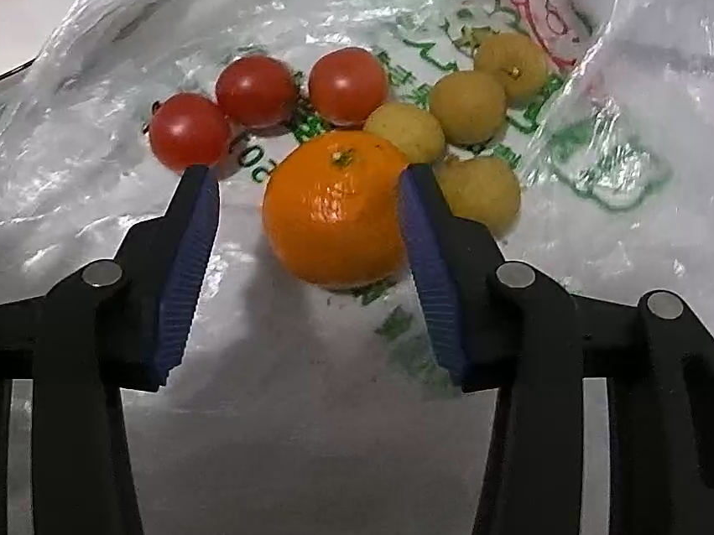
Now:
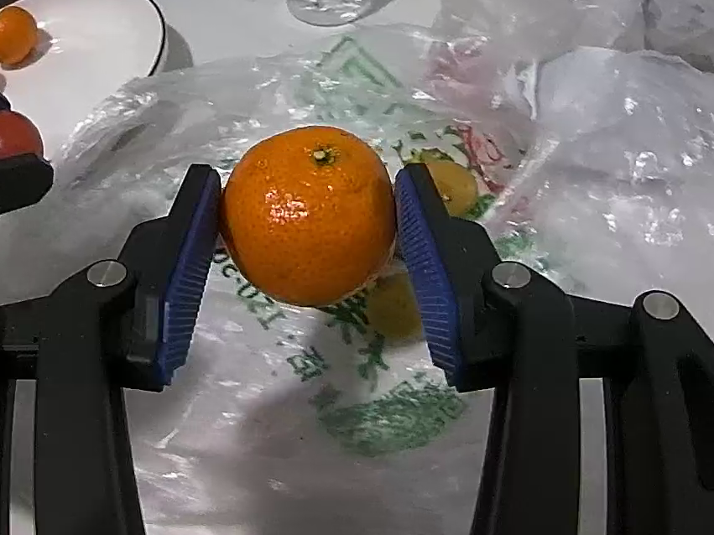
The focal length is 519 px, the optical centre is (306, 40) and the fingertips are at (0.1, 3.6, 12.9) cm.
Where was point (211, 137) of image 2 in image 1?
[230, 22]
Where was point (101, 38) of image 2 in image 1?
out of view
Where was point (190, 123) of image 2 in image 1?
[205, 8]
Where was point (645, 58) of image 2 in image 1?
out of view
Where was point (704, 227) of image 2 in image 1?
out of view
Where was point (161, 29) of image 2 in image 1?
out of view
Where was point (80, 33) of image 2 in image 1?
out of view
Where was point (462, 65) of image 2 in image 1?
out of view
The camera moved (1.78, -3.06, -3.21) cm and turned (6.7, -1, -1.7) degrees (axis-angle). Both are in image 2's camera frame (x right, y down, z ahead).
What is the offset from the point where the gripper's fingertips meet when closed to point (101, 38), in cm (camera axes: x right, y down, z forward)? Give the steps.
Same point in image 1: out of view, so can't triangulate
Depth by eye ≈ 32.0 cm
Right of the camera ≈ -13.4 cm
Down from the camera ≈ -0.1 cm
Offset = (right, down, depth) - fingertips = (-13.4, -0.1, 32.0) - (0.1, 3.6, 12.9) = (-13.5, -3.7, 19.1) cm
Between the fingers? no
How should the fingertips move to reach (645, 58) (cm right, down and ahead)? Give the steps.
Same point in image 1: out of view, so can't triangulate
Depth by eye ≈ 16.2 cm
Right of the camera ≈ 12.6 cm
Down from the camera ≈ 0.7 cm
Offset = (right, down, depth) - fingertips = (12.6, 0.7, 16.2) - (0.1, 3.6, 12.9) = (12.5, -2.9, 3.3) cm
Between the fingers? no
